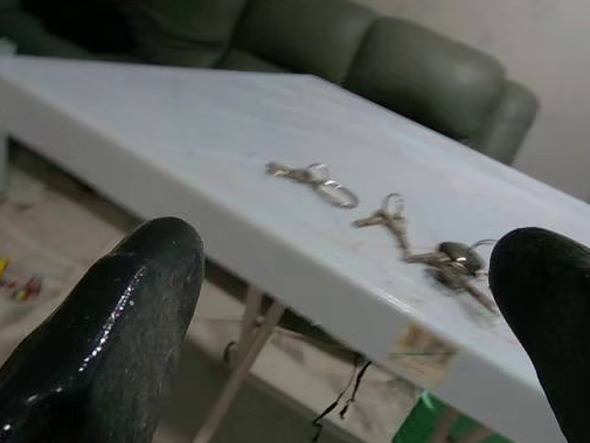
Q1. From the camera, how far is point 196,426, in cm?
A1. 104.0

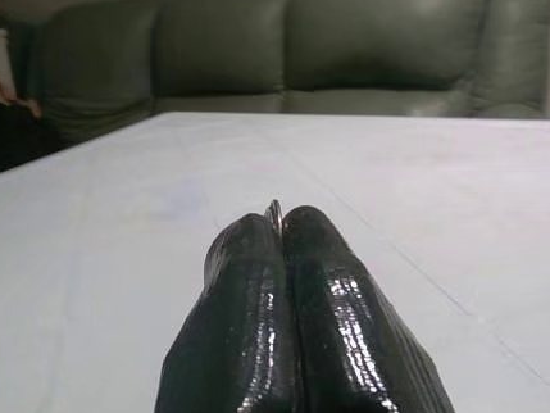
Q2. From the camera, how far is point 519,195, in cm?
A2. 44.4

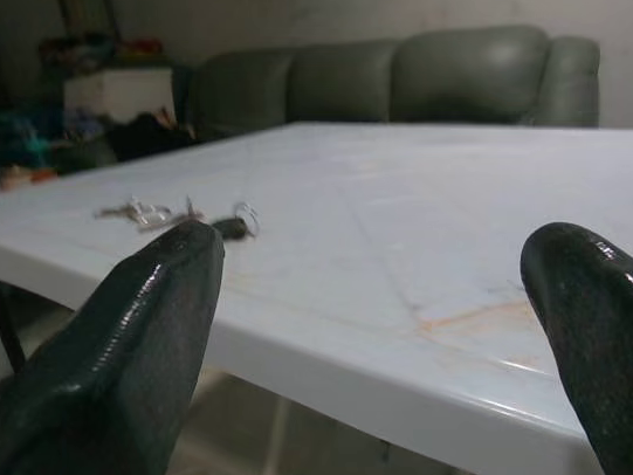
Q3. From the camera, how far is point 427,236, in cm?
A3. 39.1

